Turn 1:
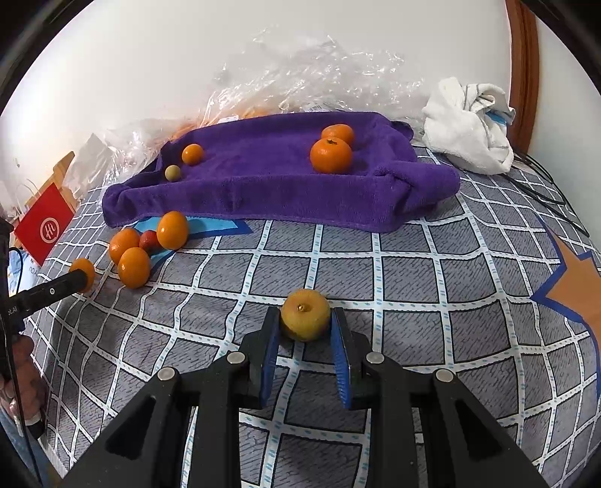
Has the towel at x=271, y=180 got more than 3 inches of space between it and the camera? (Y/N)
Y
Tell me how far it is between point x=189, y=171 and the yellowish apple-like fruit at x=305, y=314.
11.3 inches
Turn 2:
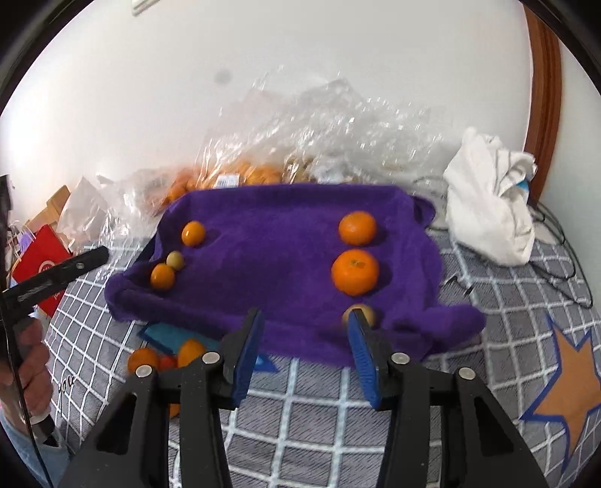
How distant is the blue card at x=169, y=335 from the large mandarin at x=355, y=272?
7.9 inches
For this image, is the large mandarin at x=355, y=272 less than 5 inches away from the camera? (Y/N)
N
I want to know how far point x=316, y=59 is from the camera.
11.4 inches
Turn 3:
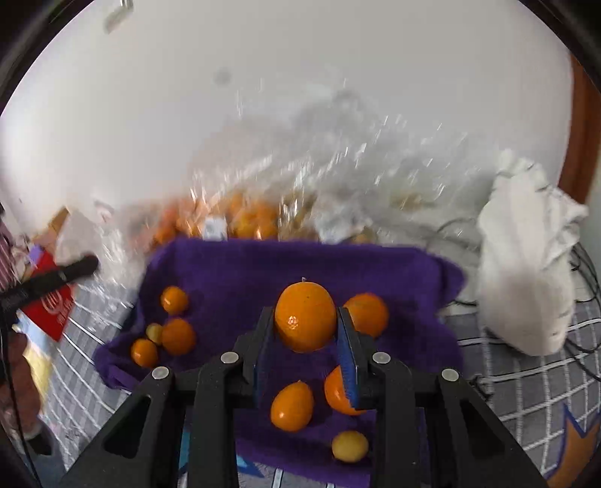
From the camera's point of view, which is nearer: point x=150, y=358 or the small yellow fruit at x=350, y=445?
the small yellow fruit at x=350, y=445
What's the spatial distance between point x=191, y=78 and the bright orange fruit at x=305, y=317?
15.3 inches
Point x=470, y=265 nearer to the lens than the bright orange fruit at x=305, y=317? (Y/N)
N
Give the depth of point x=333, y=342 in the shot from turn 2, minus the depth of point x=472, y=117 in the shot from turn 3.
-2.7 inches
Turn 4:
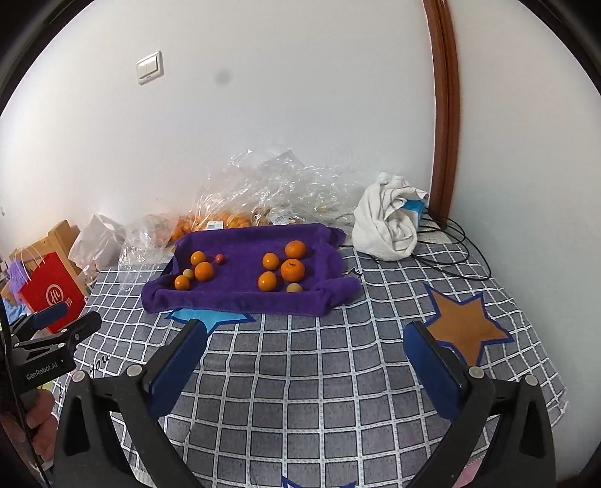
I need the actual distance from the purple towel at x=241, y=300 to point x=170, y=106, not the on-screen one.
22.1 inches
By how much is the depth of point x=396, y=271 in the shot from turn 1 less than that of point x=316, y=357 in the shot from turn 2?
1.2 inches
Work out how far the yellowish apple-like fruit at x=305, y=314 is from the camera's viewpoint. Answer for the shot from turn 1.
4.3 inches
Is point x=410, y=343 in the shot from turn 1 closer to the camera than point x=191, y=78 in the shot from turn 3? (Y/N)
Y
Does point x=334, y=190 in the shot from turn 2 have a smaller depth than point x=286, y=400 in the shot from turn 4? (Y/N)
N
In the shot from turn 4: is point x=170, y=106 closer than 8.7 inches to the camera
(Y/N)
N
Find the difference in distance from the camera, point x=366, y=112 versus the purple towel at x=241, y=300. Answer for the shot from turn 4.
5.8 inches
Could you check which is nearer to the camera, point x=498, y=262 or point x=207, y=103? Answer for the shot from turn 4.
point x=498, y=262
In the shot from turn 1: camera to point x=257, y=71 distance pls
13.6 inches
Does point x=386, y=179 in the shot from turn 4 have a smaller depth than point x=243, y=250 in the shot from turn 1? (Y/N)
N
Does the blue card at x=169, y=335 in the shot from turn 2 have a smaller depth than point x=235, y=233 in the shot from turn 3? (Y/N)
Y
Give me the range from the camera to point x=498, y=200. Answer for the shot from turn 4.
14.6 inches
